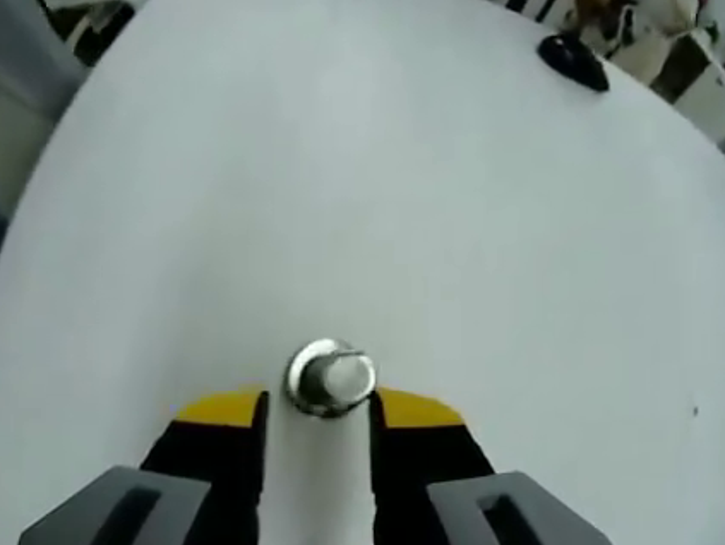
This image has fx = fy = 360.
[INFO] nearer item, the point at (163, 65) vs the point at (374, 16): the point at (163, 65)
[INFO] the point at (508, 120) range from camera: 10.4 in
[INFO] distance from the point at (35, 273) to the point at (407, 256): 8.6 in
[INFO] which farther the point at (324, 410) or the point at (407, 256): the point at (407, 256)
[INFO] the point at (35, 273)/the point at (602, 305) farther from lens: the point at (602, 305)
